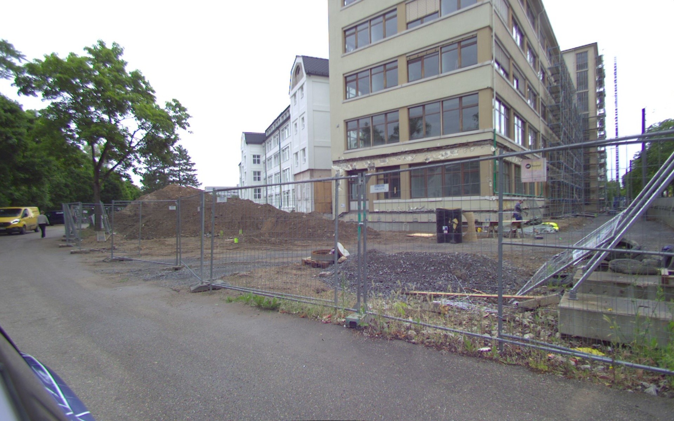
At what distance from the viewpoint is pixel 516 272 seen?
7.56m

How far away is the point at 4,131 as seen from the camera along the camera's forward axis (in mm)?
26409

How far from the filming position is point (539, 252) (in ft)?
36.7

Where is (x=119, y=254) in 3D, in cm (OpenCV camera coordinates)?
(-834, 172, 1375)

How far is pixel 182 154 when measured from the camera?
260 feet

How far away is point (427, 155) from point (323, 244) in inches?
503

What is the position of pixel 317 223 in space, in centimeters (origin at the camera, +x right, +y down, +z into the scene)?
(-77, 72, 1880)

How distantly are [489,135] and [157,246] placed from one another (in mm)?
20273

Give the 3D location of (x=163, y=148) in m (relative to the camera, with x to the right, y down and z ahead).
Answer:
(-10.28, -3.58, 21.37)

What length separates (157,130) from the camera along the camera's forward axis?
2027 centimetres

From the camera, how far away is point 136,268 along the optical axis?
420 inches

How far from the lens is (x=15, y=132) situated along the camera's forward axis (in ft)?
85.7

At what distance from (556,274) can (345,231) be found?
46.7 ft

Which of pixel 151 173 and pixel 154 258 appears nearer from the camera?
pixel 154 258

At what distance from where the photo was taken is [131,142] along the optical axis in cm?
2130

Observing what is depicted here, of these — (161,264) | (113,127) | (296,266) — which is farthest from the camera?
(113,127)

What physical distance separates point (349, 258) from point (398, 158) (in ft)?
62.9

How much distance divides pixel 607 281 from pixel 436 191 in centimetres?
2627

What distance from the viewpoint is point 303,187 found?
44711 mm

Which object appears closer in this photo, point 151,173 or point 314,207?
point 314,207

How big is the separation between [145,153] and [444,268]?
61.7 ft

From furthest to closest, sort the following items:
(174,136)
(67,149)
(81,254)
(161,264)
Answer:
(67,149) > (174,136) > (81,254) > (161,264)

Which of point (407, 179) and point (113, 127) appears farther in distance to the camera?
point (407, 179)
